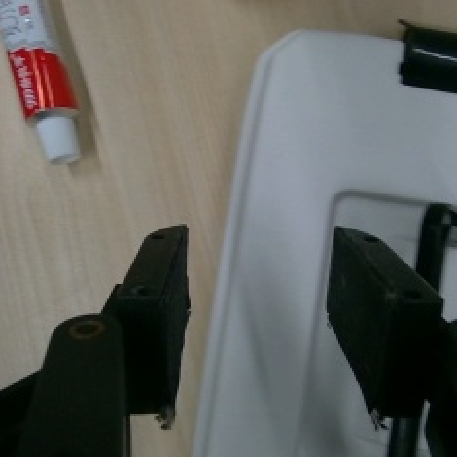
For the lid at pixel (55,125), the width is 1.5 cm.
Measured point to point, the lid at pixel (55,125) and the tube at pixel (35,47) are 3.2 cm apart.
